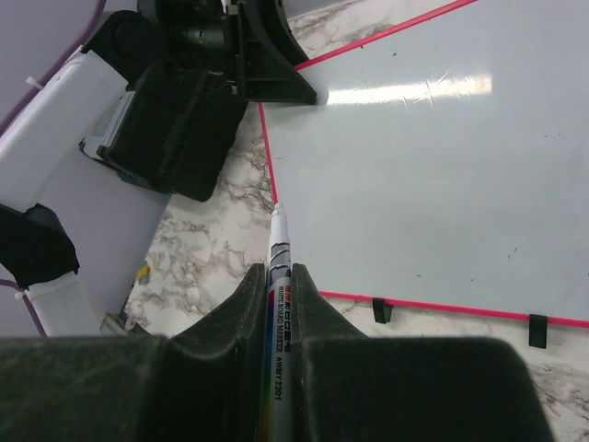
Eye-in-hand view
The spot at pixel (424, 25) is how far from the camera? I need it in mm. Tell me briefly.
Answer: The spot at pixel (424, 25) appears at a camera distance of 318mm.
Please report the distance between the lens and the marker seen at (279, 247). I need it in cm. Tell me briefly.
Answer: The marker seen at (279, 247) is at a depth of 15cm.
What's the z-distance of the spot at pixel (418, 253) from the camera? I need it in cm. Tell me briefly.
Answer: The z-distance from the camera to the spot at pixel (418, 253) is 37cm.
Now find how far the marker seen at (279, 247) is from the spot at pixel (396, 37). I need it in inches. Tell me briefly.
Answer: Between the spot at pixel (396, 37) and the marker seen at (279, 247), the distance is 11in.
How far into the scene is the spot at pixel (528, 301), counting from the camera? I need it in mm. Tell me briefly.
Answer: In camera coordinates, the spot at pixel (528, 301) has a depth of 312mm.
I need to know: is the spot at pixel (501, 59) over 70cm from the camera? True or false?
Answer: false
